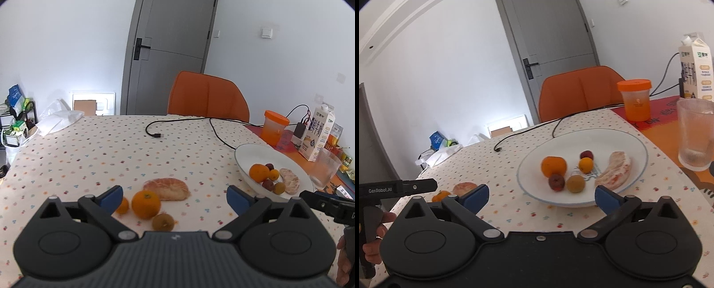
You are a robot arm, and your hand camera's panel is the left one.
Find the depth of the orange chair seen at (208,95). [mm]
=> 845 millimetres.
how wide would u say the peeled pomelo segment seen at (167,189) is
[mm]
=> 36 millimetres.
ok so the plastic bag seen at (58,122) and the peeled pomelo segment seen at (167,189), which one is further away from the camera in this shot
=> The plastic bag.
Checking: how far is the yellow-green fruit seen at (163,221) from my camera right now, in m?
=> 0.184 metres.
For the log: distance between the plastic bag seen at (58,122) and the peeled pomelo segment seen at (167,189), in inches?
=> 13.2 inches.
